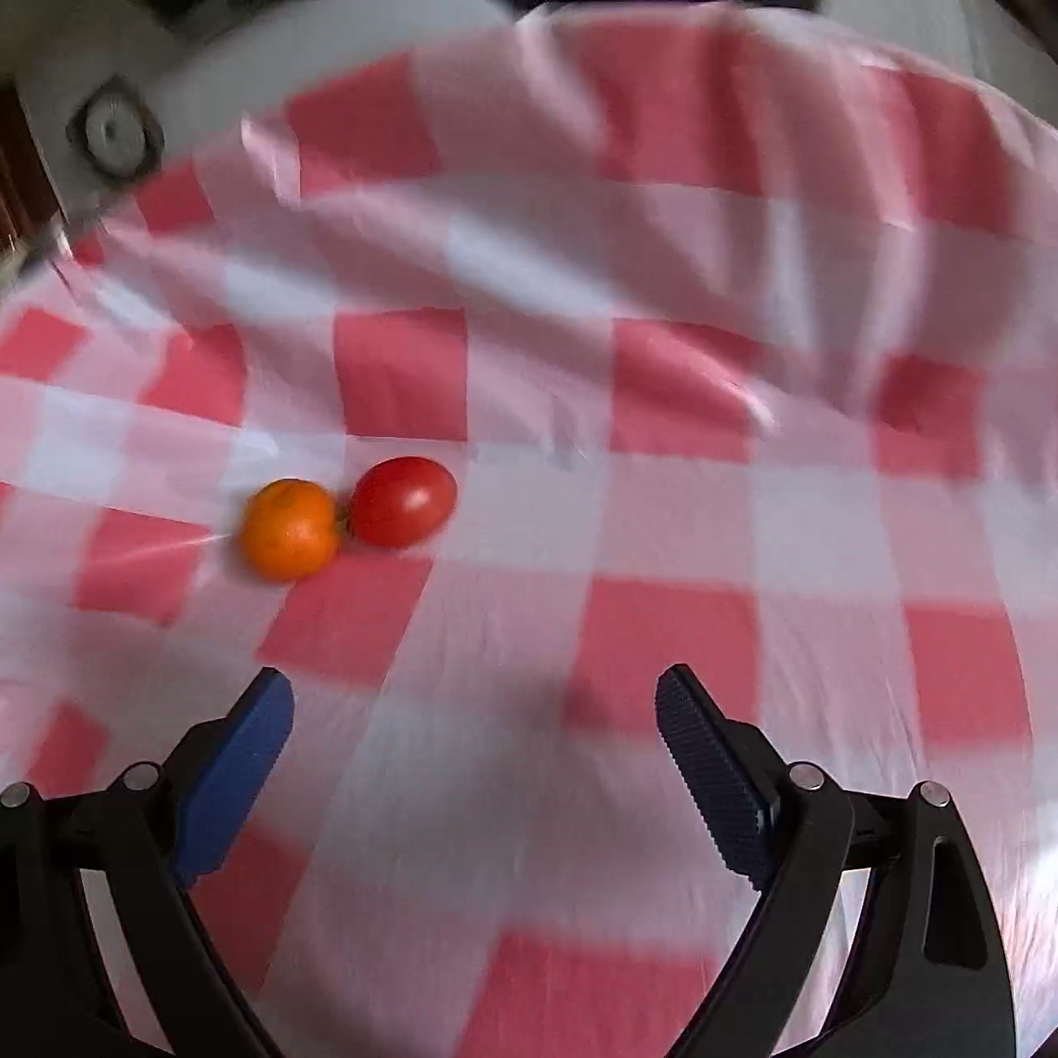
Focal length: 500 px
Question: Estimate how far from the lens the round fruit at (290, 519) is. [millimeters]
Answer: ~172 mm

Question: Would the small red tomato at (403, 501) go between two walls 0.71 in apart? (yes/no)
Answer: no

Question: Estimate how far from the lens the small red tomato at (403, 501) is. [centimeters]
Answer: ~17.6 cm

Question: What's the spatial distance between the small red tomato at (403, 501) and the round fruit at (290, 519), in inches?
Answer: ~1.6 in

